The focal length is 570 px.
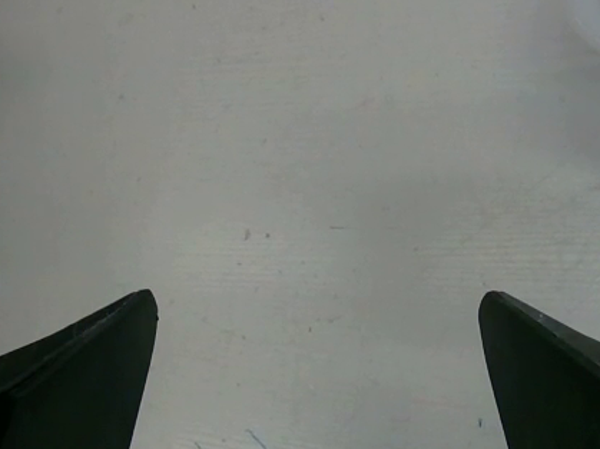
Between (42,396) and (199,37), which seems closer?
(42,396)

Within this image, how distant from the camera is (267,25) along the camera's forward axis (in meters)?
0.406

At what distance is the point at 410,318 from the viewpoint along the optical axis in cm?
32.9

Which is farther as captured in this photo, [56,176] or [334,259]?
[56,176]

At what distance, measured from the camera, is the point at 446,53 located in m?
0.352

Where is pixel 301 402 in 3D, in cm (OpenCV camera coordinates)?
(0.1, 11.0, 34.4)

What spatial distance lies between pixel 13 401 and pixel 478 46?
1.091ft

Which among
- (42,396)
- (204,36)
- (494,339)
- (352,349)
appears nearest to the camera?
(42,396)

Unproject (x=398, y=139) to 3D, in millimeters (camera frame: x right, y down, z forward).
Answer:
(62, -53, 352)

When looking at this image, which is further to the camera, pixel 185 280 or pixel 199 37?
pixel 199 37

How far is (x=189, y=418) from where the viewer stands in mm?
370

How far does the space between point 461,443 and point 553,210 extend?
0.140 metres

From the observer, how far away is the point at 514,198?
1.049 ft

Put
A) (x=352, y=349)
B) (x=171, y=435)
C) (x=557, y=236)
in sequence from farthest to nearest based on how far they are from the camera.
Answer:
1. (x=171, y=435)
2. (x=352, y=349)
3. (x=557, y=236)

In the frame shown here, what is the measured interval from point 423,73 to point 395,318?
15.4 centimetres

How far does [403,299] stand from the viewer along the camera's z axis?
333 millimetres

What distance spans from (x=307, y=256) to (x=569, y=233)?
15.5 centimetres

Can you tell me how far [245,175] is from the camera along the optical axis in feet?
1.276

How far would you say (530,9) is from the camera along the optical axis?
33.7 cm

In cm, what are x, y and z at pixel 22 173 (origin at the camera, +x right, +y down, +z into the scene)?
(-22.7, -4.1, 46.8)

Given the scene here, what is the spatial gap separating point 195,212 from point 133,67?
13.5 cm

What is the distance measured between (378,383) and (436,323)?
4.9cm

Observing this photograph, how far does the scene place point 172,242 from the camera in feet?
1.314
